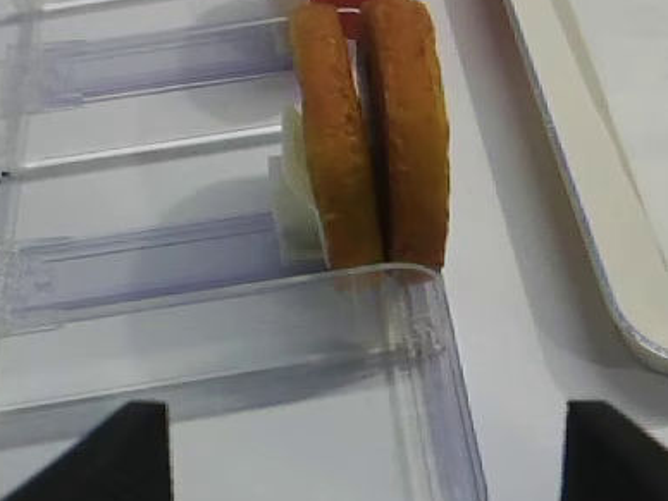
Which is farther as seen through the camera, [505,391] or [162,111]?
[162,111]

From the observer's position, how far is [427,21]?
0.839ft

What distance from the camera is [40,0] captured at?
448mm

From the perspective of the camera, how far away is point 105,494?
0.09 metres

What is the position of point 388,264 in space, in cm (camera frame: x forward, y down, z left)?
(27.0, 0.4, -1.7)

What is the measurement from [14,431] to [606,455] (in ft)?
0.86

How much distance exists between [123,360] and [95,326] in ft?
0.07

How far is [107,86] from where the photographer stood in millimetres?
407

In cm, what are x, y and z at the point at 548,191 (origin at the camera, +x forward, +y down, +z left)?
(34.2, -2.4, -8.8)

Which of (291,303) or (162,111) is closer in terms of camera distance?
(291,303)

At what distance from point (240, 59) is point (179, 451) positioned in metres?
0.20

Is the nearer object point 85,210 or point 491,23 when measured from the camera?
point 85,210

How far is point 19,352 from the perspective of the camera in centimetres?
32.8

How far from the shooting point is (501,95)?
0.38m

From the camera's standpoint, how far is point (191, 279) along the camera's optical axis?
0.34m

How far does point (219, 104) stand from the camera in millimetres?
392

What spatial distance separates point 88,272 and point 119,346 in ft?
0.13

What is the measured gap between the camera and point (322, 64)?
25.5 centimetres

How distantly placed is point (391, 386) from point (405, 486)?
37 mm

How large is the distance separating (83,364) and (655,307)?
213 mm

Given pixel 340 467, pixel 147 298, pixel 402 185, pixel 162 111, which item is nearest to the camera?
pixel 402 185

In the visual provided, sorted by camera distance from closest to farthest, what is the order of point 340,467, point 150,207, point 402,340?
point 340,467 → point 402,340 → point 150,207

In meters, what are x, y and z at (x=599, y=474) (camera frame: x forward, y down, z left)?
(0.100, 0.027, -0.032)
